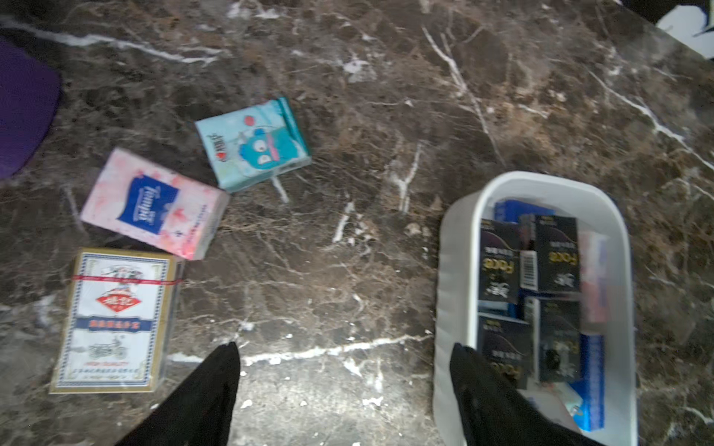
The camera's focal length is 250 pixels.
For the TCP to aim directly at the teal pack, the required in-plane correction is 73 millimeters to the left and 48 millimeters up.
The forward distance from the fingertips along the tool axis to the teal pack is 132 millimeters.
